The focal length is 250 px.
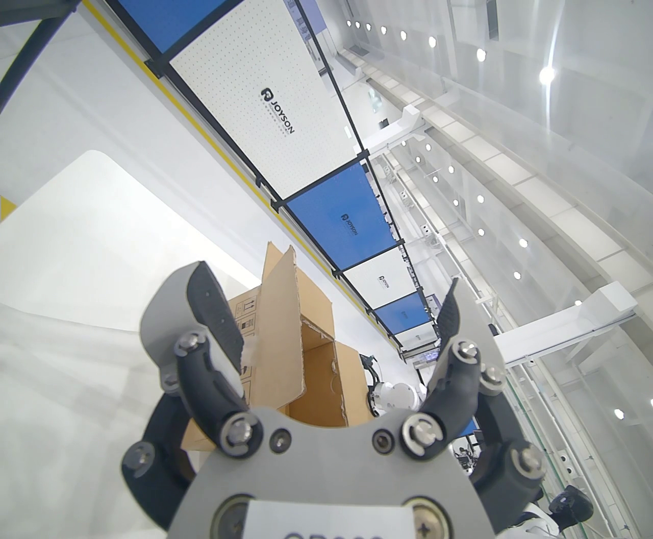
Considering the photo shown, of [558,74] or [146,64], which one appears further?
[558,74]

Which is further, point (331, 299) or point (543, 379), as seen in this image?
point (543, 379)

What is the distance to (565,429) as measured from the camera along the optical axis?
6215mm

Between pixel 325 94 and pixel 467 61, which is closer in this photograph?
pixel 325 94

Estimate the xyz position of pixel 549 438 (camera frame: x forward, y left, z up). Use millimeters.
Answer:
(6382, -6215, -4852)

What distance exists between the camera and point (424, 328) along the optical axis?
5638 millimetres

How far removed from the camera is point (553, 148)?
5.075 metres

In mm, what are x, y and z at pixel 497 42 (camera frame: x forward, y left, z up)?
(4767, -3538, 4918)

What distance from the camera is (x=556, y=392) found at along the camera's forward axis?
6665 mm

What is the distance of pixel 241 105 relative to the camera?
199.6 centimetres

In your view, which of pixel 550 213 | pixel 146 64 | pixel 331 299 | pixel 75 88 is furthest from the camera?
pixel 550 213

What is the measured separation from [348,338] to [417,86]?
326.83 inches

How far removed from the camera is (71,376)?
0.279 metres

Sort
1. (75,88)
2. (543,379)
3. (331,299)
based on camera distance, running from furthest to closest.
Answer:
(543,379)
(331,299)
(75,88)

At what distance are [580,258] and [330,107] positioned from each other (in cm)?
678.7

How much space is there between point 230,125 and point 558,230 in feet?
23.069

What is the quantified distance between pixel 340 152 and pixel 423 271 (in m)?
5.944

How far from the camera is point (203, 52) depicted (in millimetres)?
1701

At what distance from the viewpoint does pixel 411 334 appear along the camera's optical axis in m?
5.751

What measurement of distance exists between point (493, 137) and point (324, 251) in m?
6.353

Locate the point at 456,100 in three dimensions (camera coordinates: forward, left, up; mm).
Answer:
(6816, -3593, 4910)

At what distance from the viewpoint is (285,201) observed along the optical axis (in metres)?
2.729

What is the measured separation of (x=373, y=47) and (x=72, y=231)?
11.162 m
